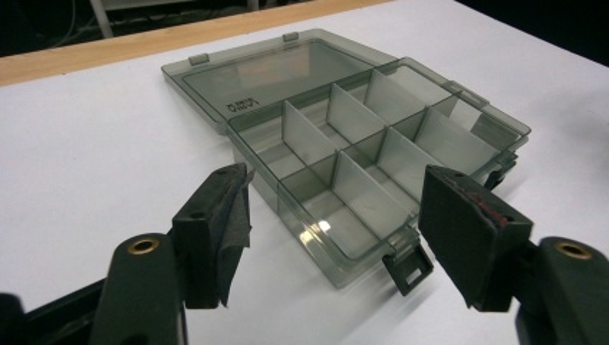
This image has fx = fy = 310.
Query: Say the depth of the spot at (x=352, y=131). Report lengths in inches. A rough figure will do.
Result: 10 in
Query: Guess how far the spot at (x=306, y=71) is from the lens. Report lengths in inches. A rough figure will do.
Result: 13 in
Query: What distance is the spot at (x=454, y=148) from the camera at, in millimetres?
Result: 246 mm
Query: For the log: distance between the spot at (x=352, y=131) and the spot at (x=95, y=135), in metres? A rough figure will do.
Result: 0.21 m
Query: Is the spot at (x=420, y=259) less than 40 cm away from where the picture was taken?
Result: yep
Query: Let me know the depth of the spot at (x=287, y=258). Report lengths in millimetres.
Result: 196 mm
